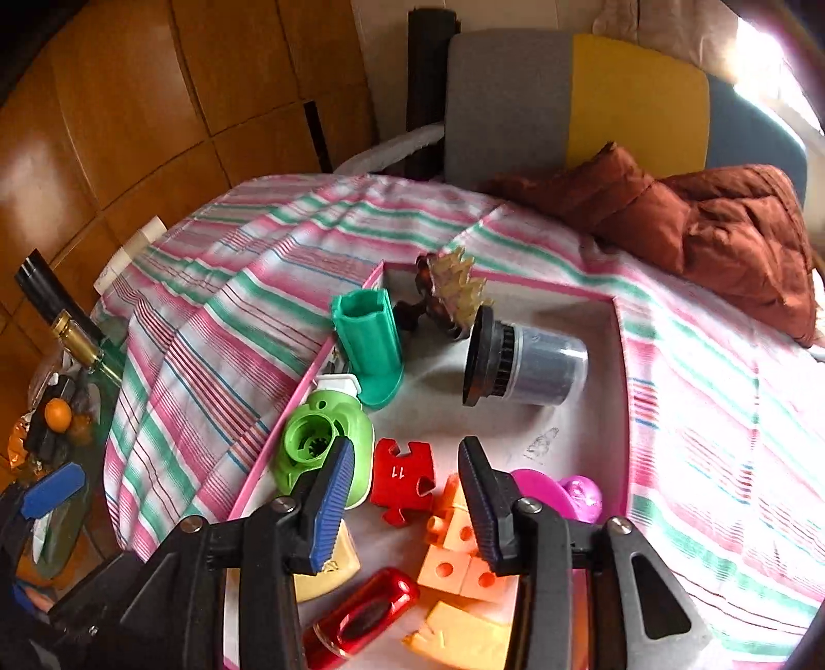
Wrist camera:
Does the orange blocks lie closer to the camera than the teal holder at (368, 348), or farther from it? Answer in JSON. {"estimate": "closer"}
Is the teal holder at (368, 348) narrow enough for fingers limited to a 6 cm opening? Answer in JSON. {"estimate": true}
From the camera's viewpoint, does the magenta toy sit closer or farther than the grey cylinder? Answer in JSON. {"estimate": "closer"}
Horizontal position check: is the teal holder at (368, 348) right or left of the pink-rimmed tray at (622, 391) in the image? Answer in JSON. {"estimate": "left"}
